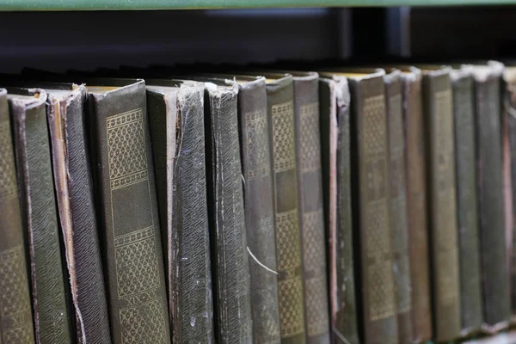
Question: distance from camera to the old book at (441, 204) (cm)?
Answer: 77.9 centimeters

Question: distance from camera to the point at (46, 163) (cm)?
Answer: 61.3 centimeters

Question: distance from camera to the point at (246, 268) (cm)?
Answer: 67.7 centimeters

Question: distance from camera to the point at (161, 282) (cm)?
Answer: 65.2 centimeters

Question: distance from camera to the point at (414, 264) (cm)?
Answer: 78.1 centimeters

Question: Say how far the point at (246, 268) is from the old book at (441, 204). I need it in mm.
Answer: 182 millimeters

